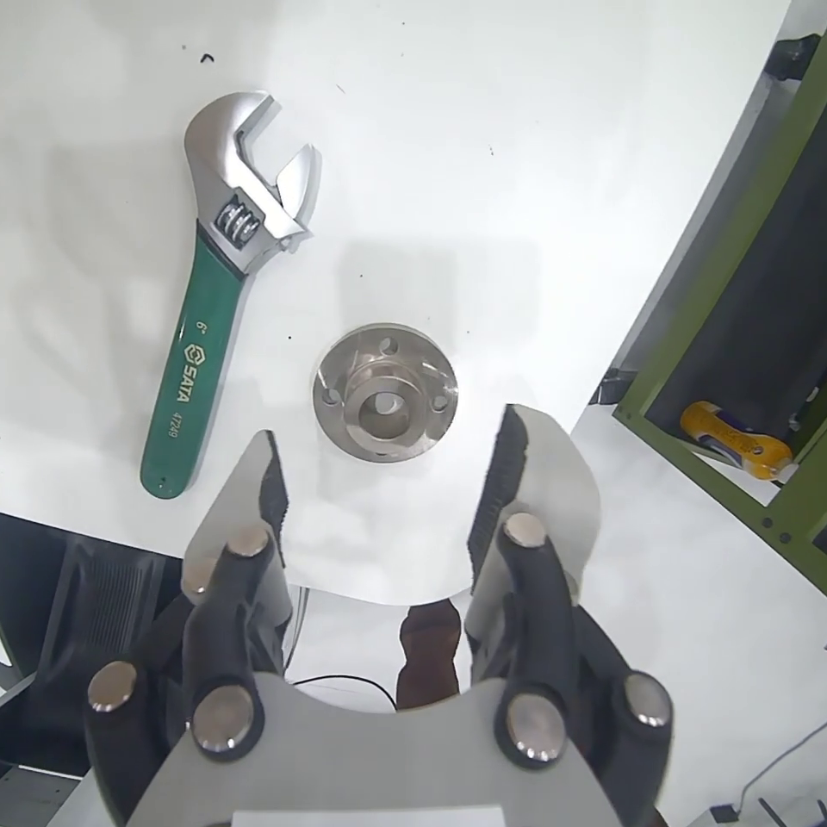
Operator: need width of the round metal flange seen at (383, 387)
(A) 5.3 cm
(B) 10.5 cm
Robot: A
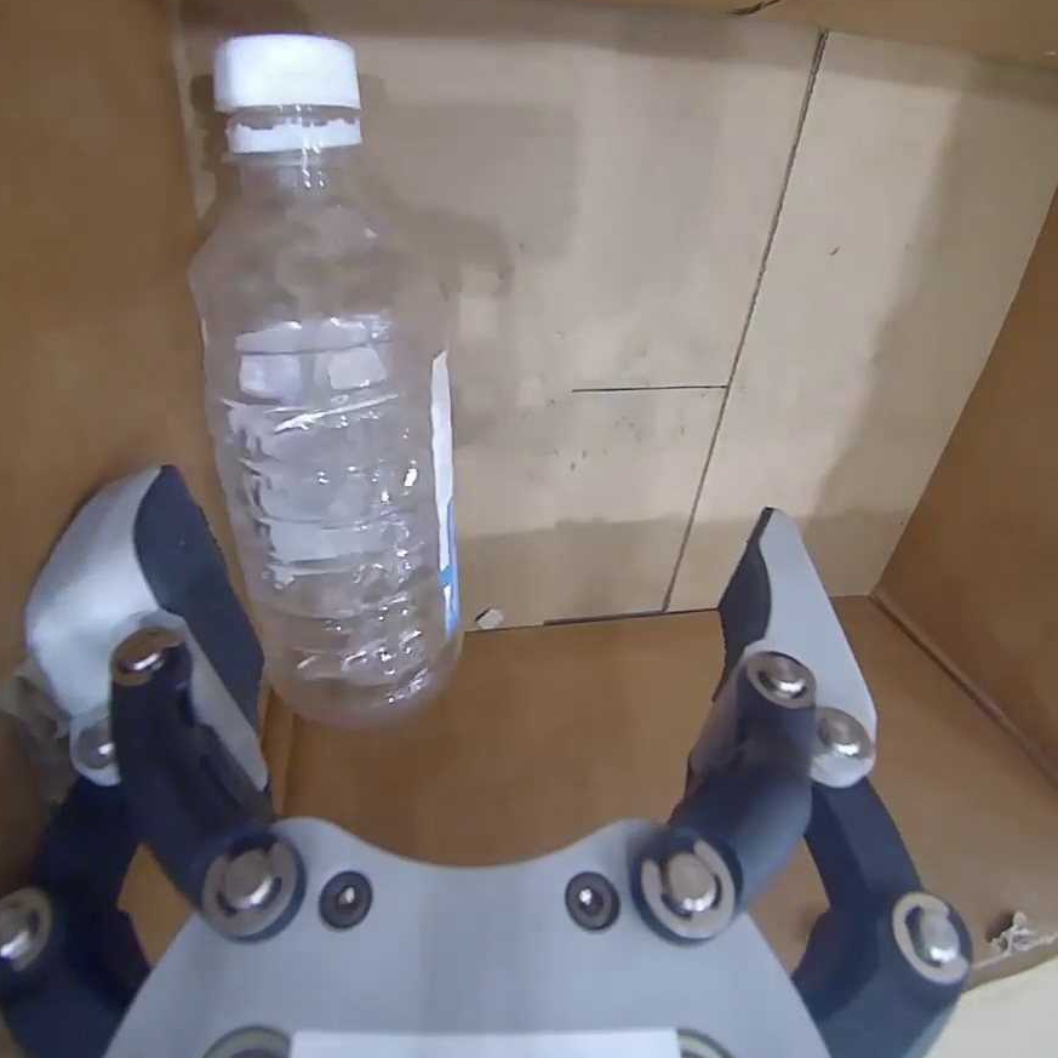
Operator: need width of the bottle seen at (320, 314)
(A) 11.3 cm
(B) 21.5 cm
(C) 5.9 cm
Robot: C
